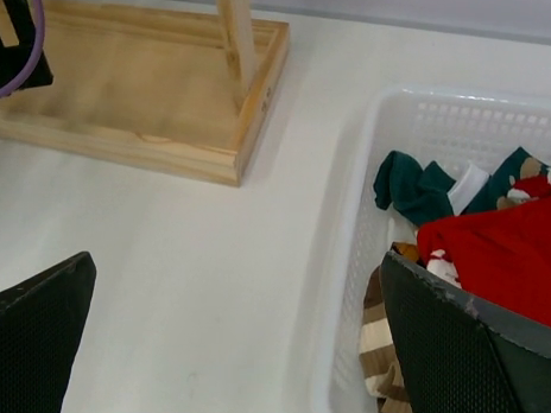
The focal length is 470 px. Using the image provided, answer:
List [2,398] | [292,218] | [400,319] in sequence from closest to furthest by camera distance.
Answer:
[2,398], [400,319], [292,218]

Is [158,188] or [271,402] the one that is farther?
[158,188]

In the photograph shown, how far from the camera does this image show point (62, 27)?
28.02 inches

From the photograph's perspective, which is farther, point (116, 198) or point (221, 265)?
point (116, 198)

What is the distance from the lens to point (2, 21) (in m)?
0.714

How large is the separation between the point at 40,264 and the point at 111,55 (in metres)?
0.336

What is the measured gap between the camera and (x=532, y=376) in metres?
0.075

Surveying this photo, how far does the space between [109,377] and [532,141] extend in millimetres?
482

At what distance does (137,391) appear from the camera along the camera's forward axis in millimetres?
440

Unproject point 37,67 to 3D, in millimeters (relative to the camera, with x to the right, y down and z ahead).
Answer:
(-261, -153, 489)

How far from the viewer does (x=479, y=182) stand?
50.2 centimetres

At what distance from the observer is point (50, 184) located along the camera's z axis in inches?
22.39

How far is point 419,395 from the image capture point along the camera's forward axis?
121 mm

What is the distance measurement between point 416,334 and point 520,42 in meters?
0.655

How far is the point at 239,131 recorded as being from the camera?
1.741 feet

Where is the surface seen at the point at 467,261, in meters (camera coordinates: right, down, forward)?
(0.159, 0.046, 0.398)

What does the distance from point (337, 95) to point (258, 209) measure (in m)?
0.199

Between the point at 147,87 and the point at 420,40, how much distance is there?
0.389 metres

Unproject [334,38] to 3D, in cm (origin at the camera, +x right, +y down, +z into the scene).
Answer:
(8.5, -24.3, 67.3)

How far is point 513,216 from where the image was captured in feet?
1.494

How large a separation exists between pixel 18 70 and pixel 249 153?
0.889 feet

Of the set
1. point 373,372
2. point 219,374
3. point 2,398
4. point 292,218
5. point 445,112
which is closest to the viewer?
point 2,398
